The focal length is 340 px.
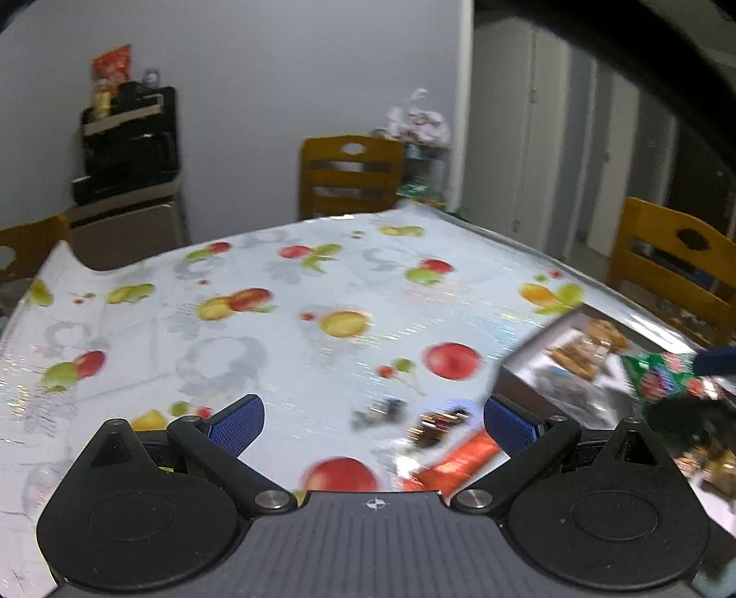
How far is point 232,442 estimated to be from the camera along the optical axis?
110 mm

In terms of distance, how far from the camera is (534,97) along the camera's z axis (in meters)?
1.893

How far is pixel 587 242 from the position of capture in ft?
9.742

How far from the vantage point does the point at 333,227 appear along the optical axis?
2.184 ft

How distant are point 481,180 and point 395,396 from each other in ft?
8.814

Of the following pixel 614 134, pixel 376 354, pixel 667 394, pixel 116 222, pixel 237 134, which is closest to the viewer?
pixel 667 394

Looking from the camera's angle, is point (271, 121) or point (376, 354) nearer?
point (376, 354)

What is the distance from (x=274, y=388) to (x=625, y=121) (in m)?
3.647

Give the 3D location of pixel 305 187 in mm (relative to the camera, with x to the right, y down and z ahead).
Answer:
(-304, -554, 1384)

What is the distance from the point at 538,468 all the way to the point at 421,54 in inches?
68.88

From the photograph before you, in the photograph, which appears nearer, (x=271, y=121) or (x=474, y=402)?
(x=474, y=402)

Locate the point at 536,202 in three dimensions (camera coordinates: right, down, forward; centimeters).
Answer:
(117.3, -84.4, 224.0)

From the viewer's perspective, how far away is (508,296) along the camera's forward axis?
45.4cm

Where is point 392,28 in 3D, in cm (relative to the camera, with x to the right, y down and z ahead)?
(7.2, -129.8, 114.2)

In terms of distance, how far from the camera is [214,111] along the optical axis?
1057mm

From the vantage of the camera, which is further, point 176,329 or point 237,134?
point 237,134

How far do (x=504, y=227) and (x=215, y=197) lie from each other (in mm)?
2148

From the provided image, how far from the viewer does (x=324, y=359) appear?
1.101 feet

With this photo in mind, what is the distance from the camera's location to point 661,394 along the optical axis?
21.5cm

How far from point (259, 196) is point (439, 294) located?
116.1 centimetres

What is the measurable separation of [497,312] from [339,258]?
0.851 ft

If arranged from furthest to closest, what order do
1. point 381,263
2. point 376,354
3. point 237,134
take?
point 237,134 → point 381,263 → point 376,354

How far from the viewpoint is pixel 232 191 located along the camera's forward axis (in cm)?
126.6
